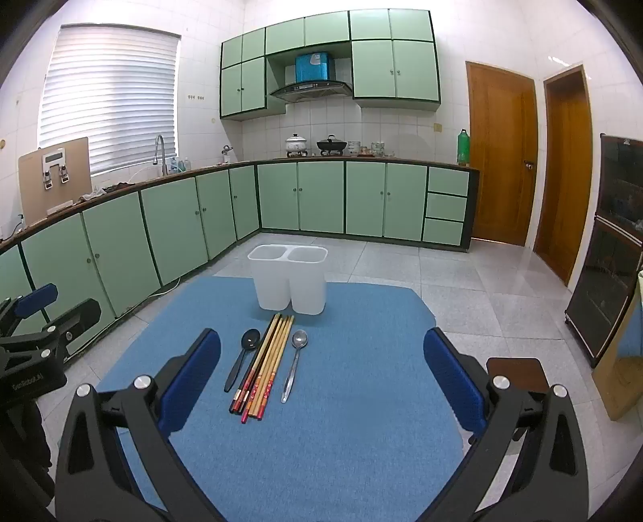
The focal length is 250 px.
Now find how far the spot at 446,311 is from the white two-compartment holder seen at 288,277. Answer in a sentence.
Between the white two-compartment holder seen at 288,277 and the spot at 446,311, the distance is 1.164 meters.
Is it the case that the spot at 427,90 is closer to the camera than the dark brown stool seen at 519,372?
no
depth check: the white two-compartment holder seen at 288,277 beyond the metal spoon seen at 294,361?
yes
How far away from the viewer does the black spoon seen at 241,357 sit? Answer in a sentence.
The black spoon seen at 241,357 is at a depth of 0.381 meters.
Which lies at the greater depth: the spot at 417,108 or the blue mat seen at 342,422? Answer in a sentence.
Of the two, the spot at 417,108 and the blue mat seen at 342,422, the farther is the spot at 417,108.
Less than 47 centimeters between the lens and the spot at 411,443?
yes
